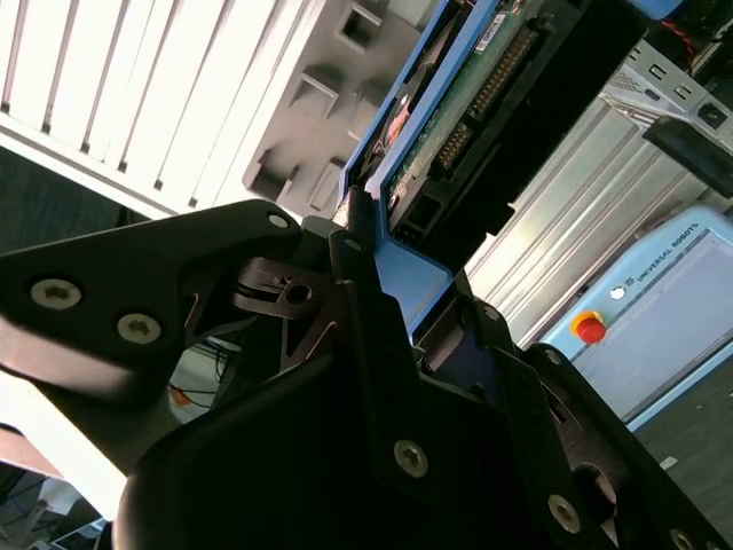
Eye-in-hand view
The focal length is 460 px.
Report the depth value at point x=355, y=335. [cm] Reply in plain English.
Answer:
Point x=355, y=335 appears at a camera distance of 8.7 cm.
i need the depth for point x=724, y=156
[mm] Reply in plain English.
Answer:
Point x=724, y=156 sits 314 mm from the camera.
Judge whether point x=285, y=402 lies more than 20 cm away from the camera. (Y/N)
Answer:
N
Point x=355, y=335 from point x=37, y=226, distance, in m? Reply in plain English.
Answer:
In the real scene, point x=355, y=335 and point x=37, y=226 are separated by 1.683 m, point to point.
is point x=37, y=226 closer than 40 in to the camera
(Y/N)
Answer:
N
